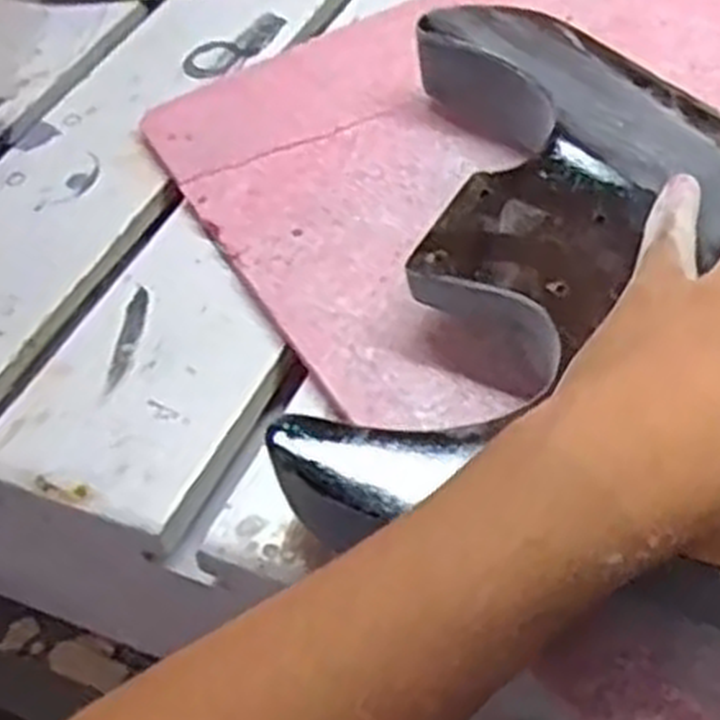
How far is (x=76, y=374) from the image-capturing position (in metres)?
0.449

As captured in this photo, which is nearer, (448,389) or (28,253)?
(448,389)

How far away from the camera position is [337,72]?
0.538 metres

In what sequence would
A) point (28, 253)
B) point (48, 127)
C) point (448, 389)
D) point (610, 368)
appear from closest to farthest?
point (610, 368), point (448, 389), point (28, 253), point (48, 127)

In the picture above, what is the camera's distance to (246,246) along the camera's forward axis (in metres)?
0.468

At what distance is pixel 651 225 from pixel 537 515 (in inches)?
5.82

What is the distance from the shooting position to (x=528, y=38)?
1.490 feet

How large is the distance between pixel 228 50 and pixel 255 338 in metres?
0.208

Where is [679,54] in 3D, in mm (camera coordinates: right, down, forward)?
(160, -153, 510)

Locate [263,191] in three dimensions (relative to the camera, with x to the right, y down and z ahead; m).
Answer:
(-0.043, -0.077, 0.488)

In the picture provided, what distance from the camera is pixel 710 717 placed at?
31.2 centimetres

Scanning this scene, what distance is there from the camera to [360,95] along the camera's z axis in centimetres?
52.3

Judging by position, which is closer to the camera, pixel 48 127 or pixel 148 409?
pixel 148 409

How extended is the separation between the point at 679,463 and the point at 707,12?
1.149 feet

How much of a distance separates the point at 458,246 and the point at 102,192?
0.199 metres

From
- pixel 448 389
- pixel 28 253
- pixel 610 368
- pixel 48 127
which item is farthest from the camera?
pixel 48 127

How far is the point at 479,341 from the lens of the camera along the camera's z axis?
1.322ft

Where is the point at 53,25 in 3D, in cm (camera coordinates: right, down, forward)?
(-16.8, -18.6, 60.6)

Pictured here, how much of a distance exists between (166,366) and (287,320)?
51 millimetres

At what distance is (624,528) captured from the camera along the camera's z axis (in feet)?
0.857

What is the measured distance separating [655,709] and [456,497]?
100mm

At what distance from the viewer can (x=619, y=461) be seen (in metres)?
0.269
